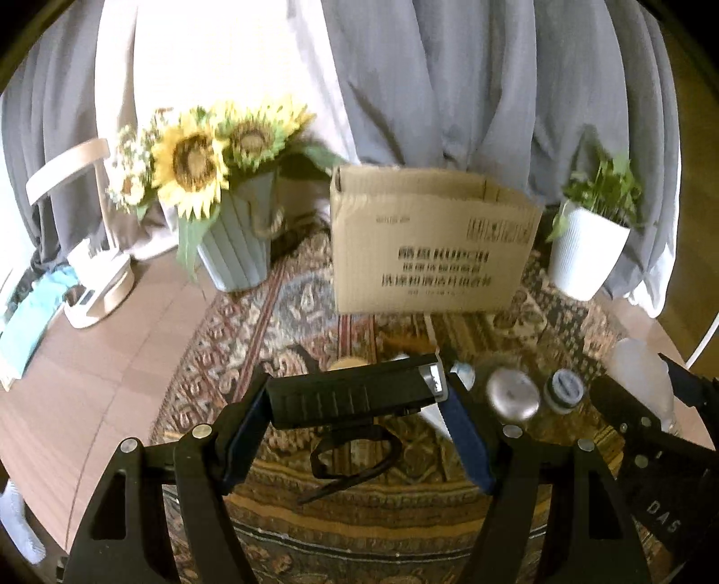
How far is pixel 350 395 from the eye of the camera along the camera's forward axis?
0.098m

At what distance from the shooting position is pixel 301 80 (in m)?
0.304

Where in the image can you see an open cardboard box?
(432, 243)

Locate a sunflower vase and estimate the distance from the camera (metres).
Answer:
[238, 237], 0.319 metres

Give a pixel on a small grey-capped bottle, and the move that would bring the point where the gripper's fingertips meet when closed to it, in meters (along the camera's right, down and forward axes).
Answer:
[564, 391], offset (0.217, 0.054, 0.086)

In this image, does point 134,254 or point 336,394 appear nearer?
point 336,394

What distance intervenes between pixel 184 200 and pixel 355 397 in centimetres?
24.8

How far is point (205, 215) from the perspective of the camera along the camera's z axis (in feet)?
0.740

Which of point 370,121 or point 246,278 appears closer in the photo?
point 246,278

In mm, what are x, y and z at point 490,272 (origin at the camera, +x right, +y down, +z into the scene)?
(155, -37, 290)

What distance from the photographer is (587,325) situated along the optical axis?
315 millimetres

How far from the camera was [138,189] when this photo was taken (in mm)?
207

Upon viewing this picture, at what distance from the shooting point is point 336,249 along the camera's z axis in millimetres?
275

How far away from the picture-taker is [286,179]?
16.63 inches

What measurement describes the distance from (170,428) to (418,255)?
0.309 metres

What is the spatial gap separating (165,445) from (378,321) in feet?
0.922

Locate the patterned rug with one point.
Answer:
(278, 322)

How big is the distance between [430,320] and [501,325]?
0.097 m

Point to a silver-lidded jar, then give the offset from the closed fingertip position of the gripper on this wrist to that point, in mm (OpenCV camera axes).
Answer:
(512, 395), offset (142, 47, 82)

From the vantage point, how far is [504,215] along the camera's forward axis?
9.58 inches

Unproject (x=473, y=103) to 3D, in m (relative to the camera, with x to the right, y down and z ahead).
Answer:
(0.191, -0.329, 0.330)

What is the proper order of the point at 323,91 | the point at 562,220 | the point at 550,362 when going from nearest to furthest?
the point at 550,362 → the point at 562,220 → the point at 323,91
